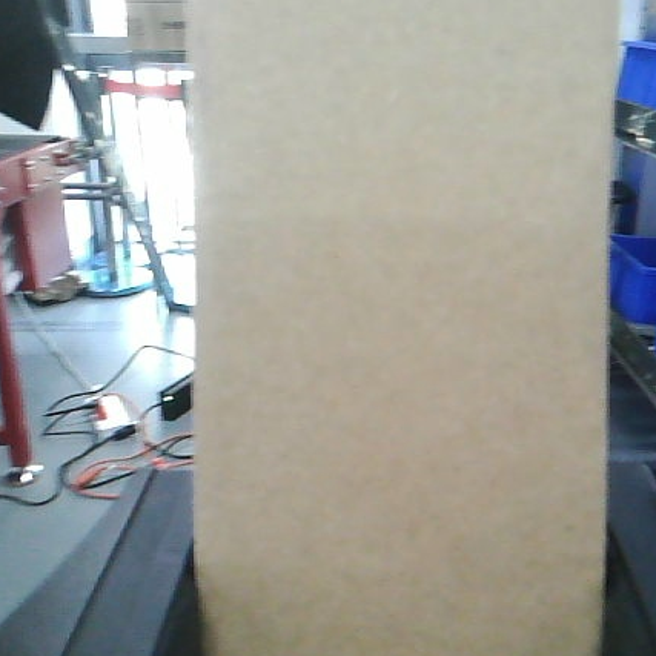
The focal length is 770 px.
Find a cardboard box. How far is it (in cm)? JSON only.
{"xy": [406, 271], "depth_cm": 8.4}
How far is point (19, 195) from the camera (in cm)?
190.4
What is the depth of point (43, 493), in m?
1.934
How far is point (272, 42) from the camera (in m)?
0.084
